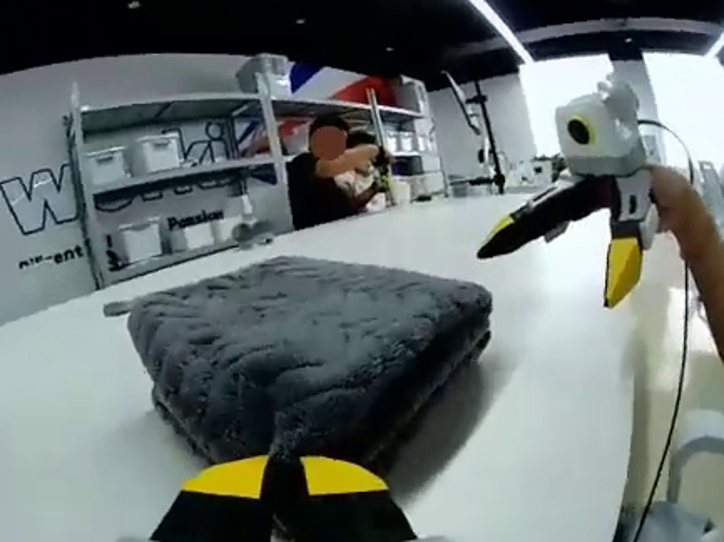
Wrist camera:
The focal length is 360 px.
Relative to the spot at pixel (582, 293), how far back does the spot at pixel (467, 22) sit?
Approx. 340.4cm.
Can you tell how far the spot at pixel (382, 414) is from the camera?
Approx. 13.0cm.
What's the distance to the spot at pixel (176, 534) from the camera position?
Approx. 5.4cm.
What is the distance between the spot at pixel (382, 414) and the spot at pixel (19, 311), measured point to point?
Approx. 271.6cm.
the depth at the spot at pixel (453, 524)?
Approx. 10.7cm.
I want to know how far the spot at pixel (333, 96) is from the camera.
Approx. 424.3cm.
